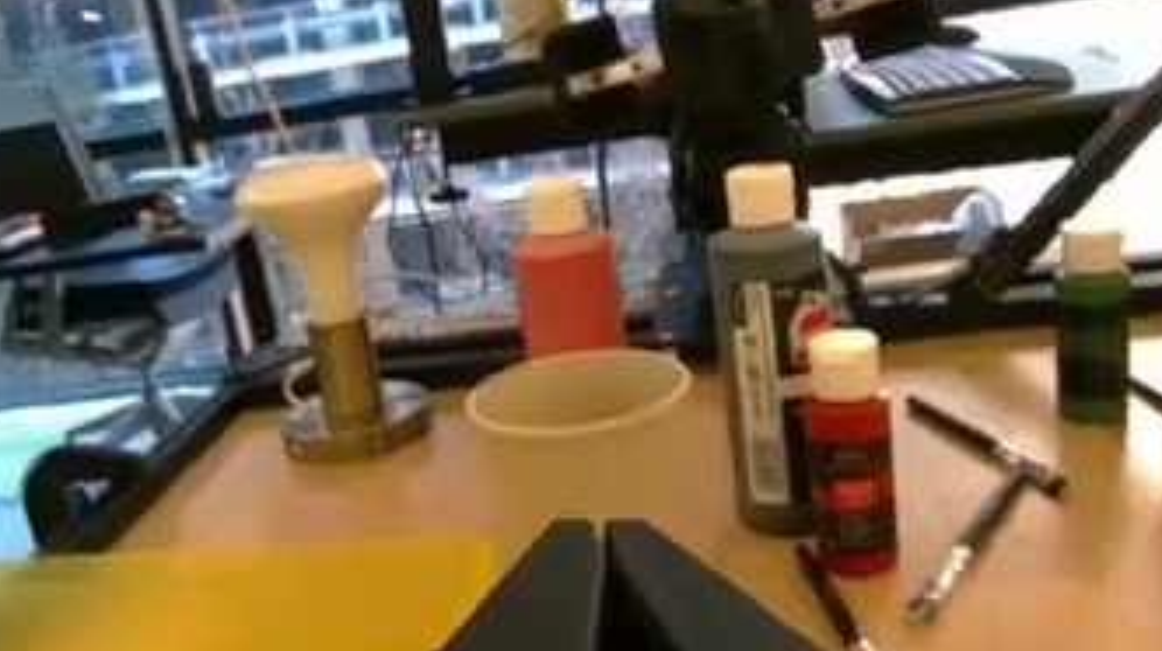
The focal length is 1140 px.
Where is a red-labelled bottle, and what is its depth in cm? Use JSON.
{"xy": [845, 411], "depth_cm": 44.7}
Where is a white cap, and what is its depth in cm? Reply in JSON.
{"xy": [761, 183], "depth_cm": 48.3}
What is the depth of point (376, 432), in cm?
69.2
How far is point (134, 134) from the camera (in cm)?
362.5
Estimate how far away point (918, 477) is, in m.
0.543
